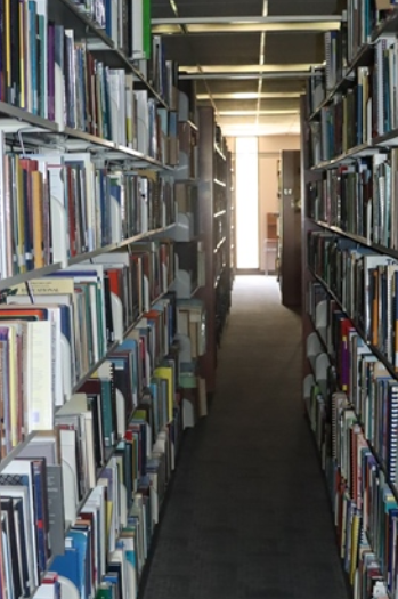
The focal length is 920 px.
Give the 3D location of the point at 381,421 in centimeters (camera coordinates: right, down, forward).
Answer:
(61, 41, 304)

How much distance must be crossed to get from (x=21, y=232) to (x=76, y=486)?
0.85m

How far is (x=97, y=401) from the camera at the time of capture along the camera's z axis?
9.90 ft

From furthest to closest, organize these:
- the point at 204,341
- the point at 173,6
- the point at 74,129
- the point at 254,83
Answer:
the point at 254,83 > the point at 204,341 > the point at 173,6 > the point at 74,129

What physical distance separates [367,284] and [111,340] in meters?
0.99

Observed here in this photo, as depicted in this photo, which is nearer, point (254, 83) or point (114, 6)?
point (114, 6)

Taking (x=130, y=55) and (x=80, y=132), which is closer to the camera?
(x=80, y=132)

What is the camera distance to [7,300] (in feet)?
8.39

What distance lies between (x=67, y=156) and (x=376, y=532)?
5.31 ft

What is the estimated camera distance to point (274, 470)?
221 inches

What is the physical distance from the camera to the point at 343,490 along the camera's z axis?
403 centimetres

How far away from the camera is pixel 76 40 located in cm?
327

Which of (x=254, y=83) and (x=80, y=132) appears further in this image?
(x=254, y=83)

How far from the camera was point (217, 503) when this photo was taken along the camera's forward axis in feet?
16.4

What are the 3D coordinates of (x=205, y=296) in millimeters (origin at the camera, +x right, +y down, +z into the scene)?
(54, -22, 7294)

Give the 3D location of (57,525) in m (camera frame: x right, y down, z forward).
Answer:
(-0.35, 0.56, 2.25)

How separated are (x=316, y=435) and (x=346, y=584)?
219 cm

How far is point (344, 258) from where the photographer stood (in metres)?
4.45

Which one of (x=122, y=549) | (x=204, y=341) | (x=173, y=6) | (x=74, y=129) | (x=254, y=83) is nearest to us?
(x=74, y=129)

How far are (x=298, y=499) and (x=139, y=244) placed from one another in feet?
5.44

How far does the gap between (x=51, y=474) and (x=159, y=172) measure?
353cm

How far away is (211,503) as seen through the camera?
5.01 m

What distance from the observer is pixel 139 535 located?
12.6 ft
